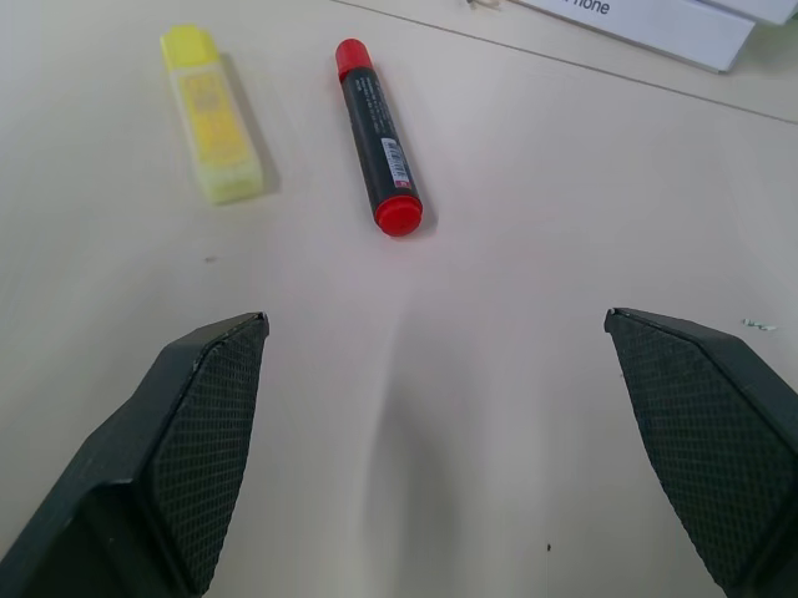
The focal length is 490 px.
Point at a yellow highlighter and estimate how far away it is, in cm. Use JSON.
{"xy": [222, 152], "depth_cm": 19.7}
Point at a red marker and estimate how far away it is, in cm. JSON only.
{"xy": [392, 189], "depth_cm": 18.2}
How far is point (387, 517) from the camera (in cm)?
13.2
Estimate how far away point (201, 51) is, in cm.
22.6
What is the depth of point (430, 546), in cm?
13.0
